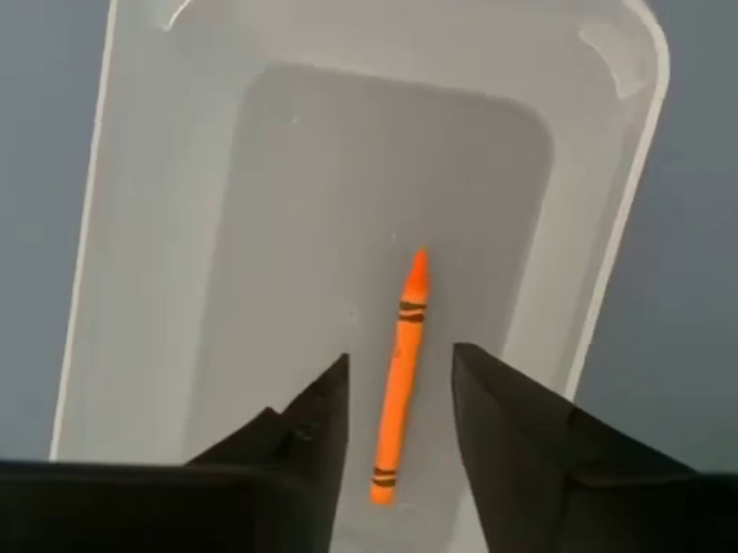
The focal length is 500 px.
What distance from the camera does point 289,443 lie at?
6.3 centimetres

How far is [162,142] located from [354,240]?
0.236 feet

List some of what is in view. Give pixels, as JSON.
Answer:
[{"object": "clear plastic tray", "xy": [200, 260]}]

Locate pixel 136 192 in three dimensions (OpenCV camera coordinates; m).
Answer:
(-0.069, -0.025, 0.144)

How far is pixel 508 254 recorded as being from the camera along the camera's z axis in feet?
0.570

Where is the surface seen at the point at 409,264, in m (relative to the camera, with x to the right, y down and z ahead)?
(0.014, -0.004, 0.179)

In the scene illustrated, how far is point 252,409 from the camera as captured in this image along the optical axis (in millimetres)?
193

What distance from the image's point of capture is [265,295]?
189mm

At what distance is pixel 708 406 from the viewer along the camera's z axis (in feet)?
0.554

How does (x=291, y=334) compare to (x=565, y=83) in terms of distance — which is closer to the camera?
(x=565, y=83)

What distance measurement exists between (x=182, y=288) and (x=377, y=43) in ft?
0.373

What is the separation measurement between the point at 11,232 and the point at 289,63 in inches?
5.56

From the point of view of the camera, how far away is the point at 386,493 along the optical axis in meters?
0.181

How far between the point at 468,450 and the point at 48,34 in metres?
0.224

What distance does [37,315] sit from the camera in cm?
20.8

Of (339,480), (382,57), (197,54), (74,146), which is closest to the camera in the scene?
(339,480)

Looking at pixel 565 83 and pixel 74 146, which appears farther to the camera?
pixel 74 146

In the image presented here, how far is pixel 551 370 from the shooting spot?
17.5cm
